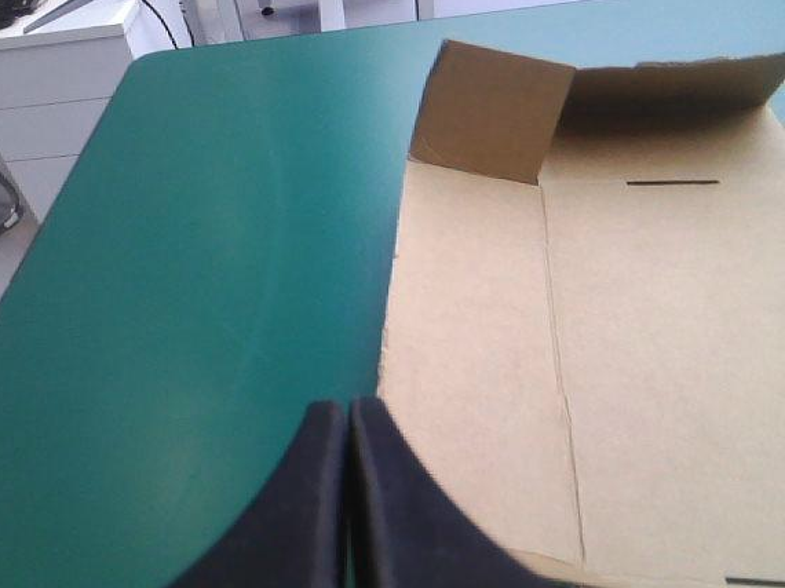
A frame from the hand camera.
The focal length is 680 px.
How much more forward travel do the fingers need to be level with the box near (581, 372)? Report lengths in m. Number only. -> 0.237
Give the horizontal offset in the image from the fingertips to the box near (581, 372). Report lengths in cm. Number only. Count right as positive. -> +13.7
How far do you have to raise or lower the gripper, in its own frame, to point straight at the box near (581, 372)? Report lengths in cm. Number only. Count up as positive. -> -11.8
